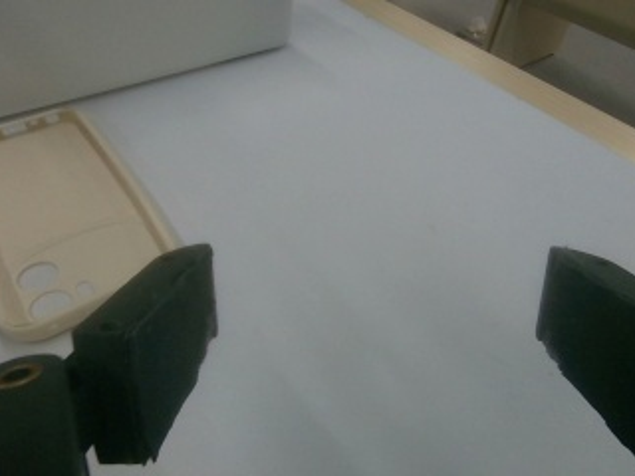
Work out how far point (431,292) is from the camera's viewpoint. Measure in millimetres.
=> 229 mm
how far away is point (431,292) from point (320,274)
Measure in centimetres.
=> 6.0 cm
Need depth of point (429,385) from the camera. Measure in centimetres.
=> 19.5 cm
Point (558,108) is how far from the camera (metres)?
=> 0.405 m
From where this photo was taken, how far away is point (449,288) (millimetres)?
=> 232 mm
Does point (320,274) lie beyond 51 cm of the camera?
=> No
